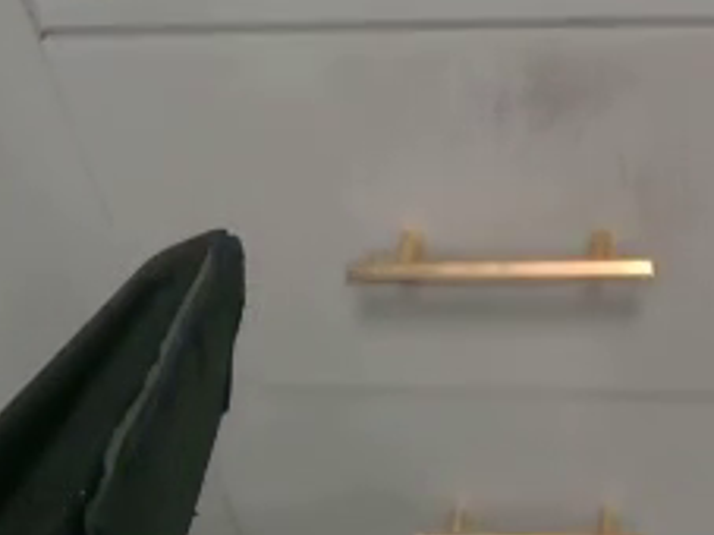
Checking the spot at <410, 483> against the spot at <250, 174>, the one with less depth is the spot at <250, 174>.
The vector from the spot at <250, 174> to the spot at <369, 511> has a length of twelve inches.
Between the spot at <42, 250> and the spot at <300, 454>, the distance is eight inches.
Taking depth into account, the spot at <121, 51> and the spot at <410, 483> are fourteen inches apart.
